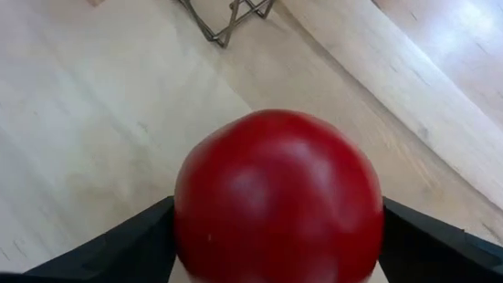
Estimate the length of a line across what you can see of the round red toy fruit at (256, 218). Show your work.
Actual size ≈ 6.0 cm
Opposite edges: (175, 218), (382, 218)
Apparent size = 382 − 175 = 207 px
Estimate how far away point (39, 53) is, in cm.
13.4
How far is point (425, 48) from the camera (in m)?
0.15
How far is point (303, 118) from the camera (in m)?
0.09
